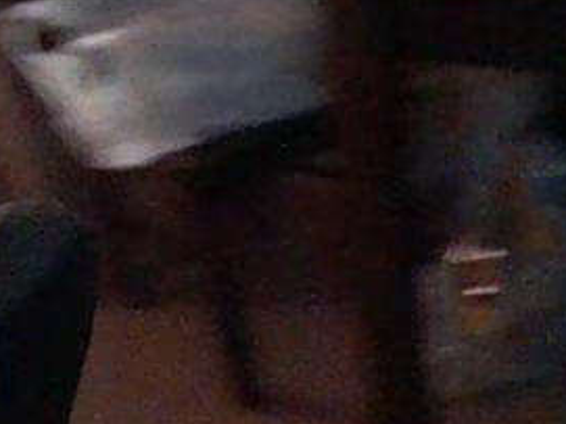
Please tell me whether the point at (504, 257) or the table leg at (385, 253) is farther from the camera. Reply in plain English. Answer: Probably the point at (504, 257).
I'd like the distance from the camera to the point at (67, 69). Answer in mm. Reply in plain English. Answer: Maybe 1105 millimeters.
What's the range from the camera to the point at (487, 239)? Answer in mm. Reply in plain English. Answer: I'd say 1149 millimeters.
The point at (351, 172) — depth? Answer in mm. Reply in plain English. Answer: I'd say 855 millimeters.
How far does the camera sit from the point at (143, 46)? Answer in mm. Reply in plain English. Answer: Roughly 1055 millimeters.
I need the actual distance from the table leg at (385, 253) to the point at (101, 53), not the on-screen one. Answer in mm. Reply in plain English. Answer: It comes to 451 millimeters.
